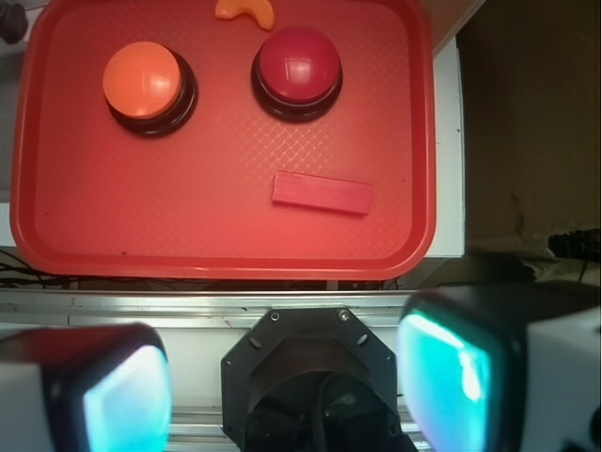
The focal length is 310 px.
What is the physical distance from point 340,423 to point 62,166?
1.076 feet

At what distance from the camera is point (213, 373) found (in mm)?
282

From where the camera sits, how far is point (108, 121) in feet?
0.96

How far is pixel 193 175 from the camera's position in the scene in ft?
0.96

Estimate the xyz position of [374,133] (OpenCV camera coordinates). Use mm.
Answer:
(87, -95, 302)

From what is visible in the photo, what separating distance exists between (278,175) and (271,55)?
0.345 feet

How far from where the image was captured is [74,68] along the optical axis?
0.29 metres

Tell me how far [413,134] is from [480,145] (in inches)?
2.74

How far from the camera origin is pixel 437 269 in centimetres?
30.0

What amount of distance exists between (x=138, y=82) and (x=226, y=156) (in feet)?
0.32

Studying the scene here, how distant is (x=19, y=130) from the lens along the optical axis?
0.28 metres

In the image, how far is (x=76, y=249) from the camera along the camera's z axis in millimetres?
286

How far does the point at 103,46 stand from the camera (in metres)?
0.29

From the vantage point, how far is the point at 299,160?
0.30m

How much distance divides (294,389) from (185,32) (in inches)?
13.12

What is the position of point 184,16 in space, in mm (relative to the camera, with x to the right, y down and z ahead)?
(-102, -215, 298)

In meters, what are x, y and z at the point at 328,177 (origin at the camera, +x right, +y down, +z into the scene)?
(0.041, -0.051, 0.298)

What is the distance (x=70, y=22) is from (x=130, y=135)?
148 mm
